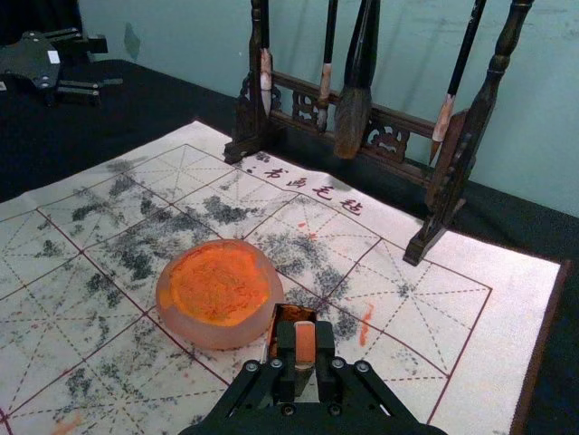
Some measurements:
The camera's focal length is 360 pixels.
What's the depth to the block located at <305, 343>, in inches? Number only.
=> 5.9
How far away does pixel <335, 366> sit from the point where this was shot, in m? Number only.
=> 0.136
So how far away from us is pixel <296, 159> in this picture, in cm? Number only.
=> 44.0
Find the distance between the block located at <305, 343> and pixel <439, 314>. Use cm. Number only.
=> 15.4
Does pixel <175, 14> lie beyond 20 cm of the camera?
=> yep
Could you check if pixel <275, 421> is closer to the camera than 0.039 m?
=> nope
